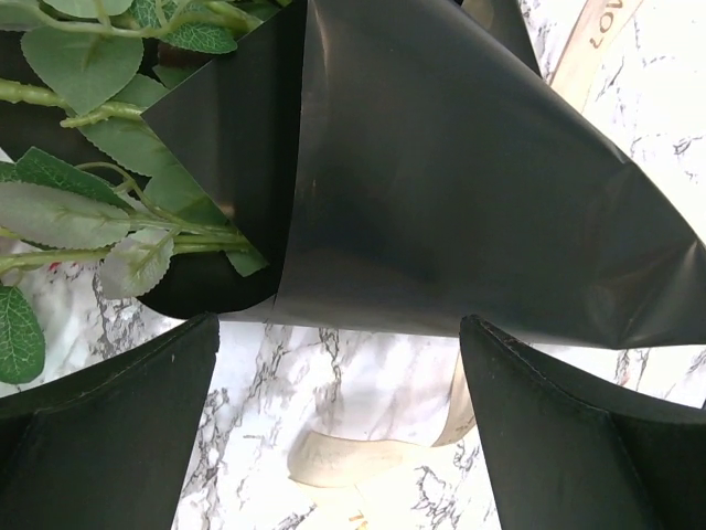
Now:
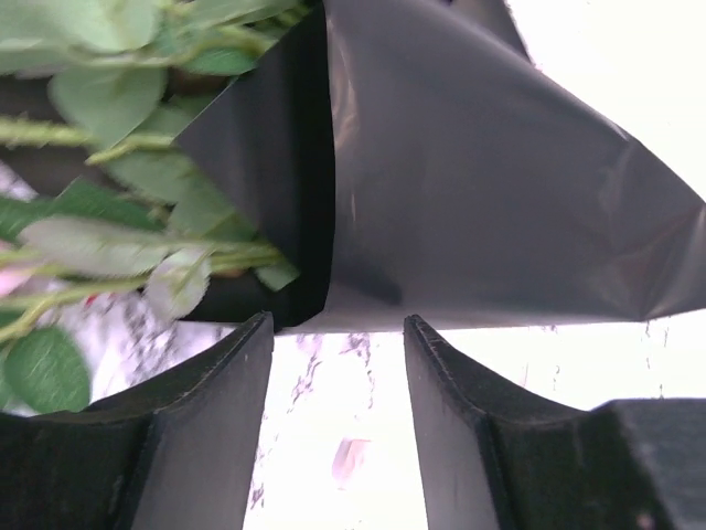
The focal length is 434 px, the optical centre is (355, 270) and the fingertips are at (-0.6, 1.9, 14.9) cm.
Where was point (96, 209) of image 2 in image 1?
[57, 178]
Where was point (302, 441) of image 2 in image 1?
[261, 426]
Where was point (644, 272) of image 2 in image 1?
[627, 298]
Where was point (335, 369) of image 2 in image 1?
[301, 360]
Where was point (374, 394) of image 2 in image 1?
[339, 388]
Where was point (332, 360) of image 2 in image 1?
[299, 351]
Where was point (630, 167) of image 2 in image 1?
[624, 190]
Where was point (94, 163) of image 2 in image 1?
[68, 127]
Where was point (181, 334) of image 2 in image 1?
[146, 309]
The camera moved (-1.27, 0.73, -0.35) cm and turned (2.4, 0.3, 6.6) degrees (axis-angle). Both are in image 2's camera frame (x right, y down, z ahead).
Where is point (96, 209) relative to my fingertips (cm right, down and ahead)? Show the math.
Same point in image 1: (57, 178)
Lens distortion: small
Without the rotation = (57, 178) rotated by (-2.4, -0.3, -6.6) degrees = (48, 231)
Disparity in x = 48 − 96 = -48 px
Pixels from centre = 48 − 355 = -307 px
Depth = (focal length × move right − pixels from centre × move ahead) ÷ disparity = (434 × (-1.27) − (-307) × (-0.35)) ÷ (-48) = (-551.18 − 107.45) ÷ (-48) = -658.63 ÷ (-48) = 13.7 cm
Right of the camera = (x − centre x) × depth ÷ focal length = (96 − 355) × 13.7 ÷ 434 = -8.2 cm
Down from the camera = (y − centre y) × depth ÷ focal length = (209 − 270) × 13.7 ÷ 434 = -1.9 cm
Offset = (right, down, depth) − fingertips = (-8.2, -1.9, 13.7) − (-0.6, 1.9, 14.9) = (-7.6, -3.8, -1.2) cm
Between the fingers? no
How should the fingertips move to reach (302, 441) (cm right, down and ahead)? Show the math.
Same point in image 1: (261, 426)
Lens distortion: small
Without the rotation = (261, 426) rotated by (-2.4, -0.3, -6.6) degrees = (277, 457)
Disparity in x = 277 − 302 = -25 px
Pixels from centre = 277 − 355 = -78 px
Depth = (focal length × move right − pixels from centre × move ahead) ÷ disparity = (434 × (-1.27) − (-78) × (-0.35)) ÷ (-25) = (-551.18 − 27.3) ÷ (-25) = -578.48 ÷ (-25) = 23.1 cm
Right of the camera = (x − centre x) × depth ÷ focal length = (302 − 355) × 23.1 ÷ 434 = -2.8 cm
Down from the camera = (y − centre y) × depth ÷ focal length = (441 − 270) × 23.1 ÷ 434 = 9.1 cm
Offset = (right, down, depth) − fingertips = (-2.8, 9.1, 23.1) − (-0.6, 1.9, 14.9) = (-2.2, 7.2, 8.2) cm
Between the fingers? no
